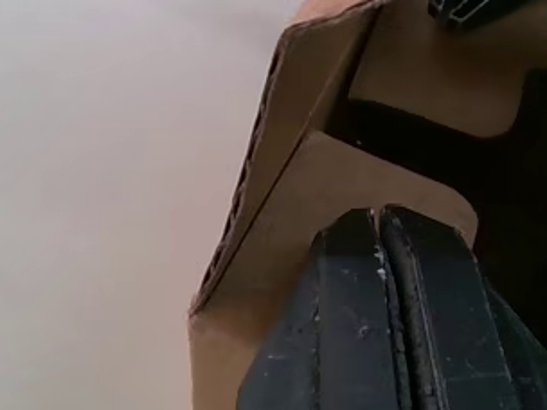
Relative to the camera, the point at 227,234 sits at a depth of 0.09 meters.
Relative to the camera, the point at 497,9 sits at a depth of 0.13 meters.
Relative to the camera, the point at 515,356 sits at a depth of 0.07 meters.
